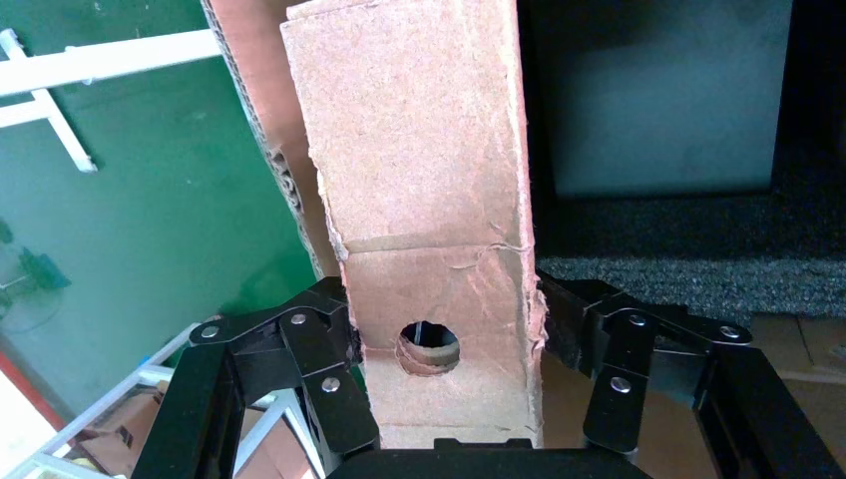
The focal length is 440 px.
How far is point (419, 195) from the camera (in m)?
0.115
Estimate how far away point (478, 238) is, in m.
0.116
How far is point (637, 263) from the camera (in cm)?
27.7
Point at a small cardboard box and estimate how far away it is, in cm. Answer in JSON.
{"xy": [418, 150], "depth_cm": 11.1}
